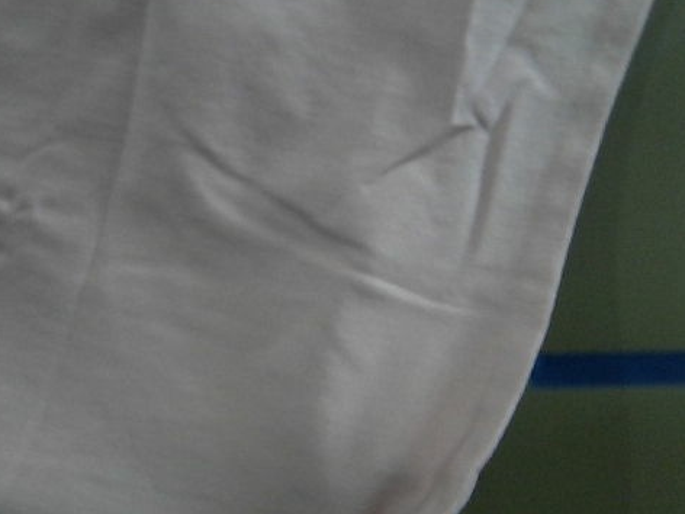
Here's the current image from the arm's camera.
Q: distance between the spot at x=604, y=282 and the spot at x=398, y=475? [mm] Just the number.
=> 73
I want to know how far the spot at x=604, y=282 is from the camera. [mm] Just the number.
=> 178
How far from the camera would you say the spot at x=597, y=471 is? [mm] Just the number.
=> 190
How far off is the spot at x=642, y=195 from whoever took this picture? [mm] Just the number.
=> 173
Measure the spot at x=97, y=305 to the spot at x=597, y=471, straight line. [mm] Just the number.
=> 143
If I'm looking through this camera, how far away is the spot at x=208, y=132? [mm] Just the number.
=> 164
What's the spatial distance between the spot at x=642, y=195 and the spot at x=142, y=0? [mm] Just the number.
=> 132
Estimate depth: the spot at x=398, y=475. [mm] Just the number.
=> 167
